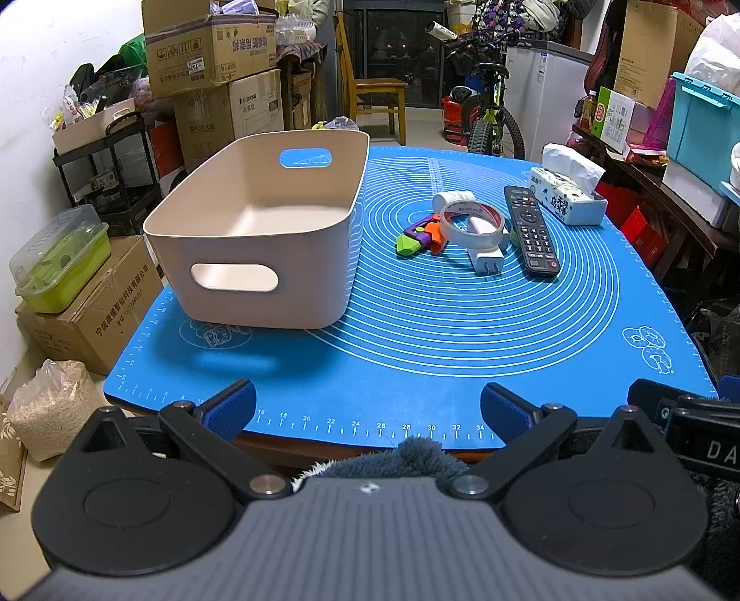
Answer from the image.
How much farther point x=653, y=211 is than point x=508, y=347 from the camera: 21.5in.
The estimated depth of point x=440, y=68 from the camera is 106.4in.
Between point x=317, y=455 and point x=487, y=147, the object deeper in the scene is point x=487, y=147.
